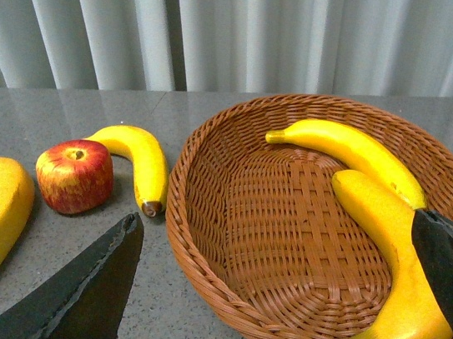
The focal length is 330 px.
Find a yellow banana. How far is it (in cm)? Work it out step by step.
Location: (340, 141)
Edges: (290, 125), (418, 183)
Size in the image = √((418 - 290)² + (183 - 125)²) = 141 px
True size ≈ 15.8 cm
Depth = focal length × true size / size in the image = 330 × 15.8 / 141 = 37.0 cm
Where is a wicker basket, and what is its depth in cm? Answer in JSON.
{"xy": [266, 245], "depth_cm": 28.4}
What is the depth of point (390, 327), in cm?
18.4
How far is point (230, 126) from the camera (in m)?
0.39
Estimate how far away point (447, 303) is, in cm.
8.6
